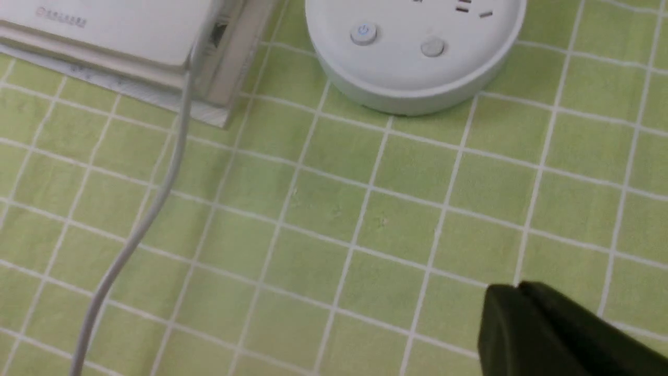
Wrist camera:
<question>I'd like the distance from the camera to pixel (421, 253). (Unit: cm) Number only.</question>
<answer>29.3</answer>
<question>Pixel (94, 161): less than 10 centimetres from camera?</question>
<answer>no</answer>
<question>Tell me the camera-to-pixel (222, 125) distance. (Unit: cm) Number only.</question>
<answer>32.0</answer>
